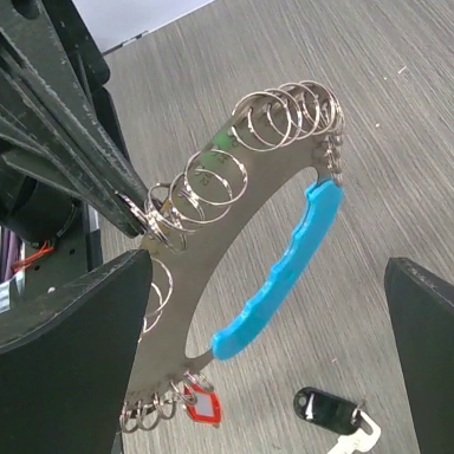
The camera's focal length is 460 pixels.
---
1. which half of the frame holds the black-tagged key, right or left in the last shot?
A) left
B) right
B) right
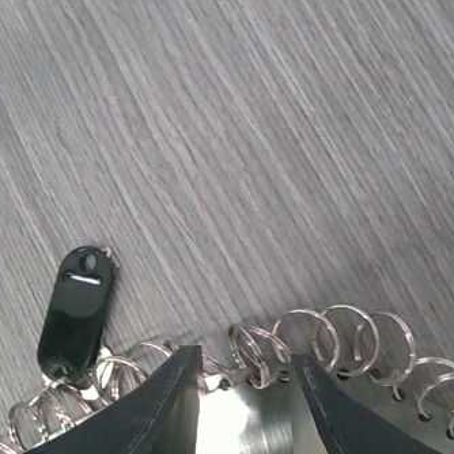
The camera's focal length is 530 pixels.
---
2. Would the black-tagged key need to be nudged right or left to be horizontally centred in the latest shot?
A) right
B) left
A) right
